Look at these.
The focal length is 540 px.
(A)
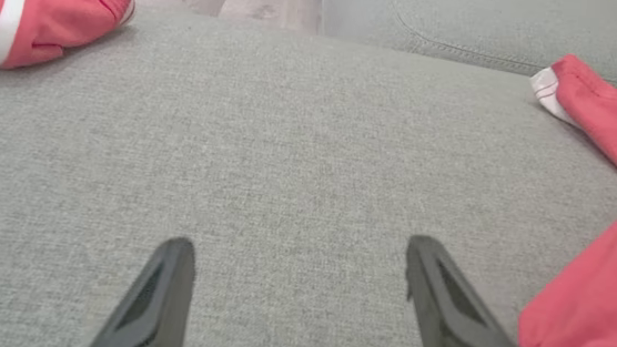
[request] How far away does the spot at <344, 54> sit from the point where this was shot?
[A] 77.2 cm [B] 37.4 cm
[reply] [B]
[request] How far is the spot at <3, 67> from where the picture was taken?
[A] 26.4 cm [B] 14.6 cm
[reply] [A]
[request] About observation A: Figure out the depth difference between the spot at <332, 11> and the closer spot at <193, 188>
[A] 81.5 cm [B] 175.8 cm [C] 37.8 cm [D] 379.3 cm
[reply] [A]
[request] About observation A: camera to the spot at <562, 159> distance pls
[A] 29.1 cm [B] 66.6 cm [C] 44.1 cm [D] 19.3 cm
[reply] [A]
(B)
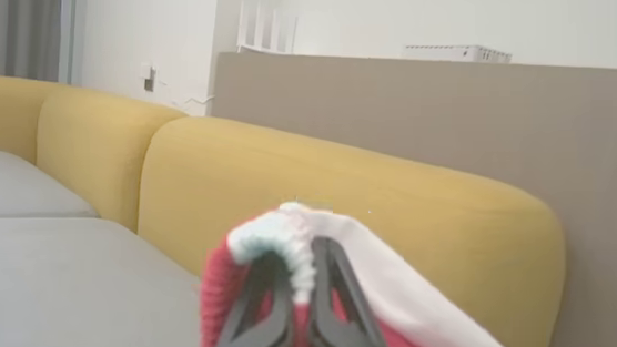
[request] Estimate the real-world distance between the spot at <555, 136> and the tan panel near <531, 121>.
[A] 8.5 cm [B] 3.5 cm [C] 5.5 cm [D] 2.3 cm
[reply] [C]
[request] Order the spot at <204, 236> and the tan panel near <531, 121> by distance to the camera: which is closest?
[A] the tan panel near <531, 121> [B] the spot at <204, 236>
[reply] [A]
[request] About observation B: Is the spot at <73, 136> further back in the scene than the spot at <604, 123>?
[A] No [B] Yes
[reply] [B]
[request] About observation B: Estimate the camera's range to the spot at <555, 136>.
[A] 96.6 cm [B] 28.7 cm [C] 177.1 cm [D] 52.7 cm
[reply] [A]
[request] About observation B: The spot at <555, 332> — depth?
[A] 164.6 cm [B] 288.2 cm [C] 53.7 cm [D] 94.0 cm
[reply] [D]
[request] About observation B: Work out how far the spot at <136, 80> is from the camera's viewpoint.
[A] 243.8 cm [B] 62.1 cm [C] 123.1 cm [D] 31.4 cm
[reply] [A]
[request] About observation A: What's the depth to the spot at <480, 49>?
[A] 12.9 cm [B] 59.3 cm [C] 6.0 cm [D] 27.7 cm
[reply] [B]
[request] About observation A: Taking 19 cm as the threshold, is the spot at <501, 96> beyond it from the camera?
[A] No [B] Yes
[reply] [B]
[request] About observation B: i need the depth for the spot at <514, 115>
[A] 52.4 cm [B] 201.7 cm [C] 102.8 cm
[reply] [C]
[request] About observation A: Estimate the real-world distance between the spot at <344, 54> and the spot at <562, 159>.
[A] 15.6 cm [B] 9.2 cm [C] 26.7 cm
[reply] [A]
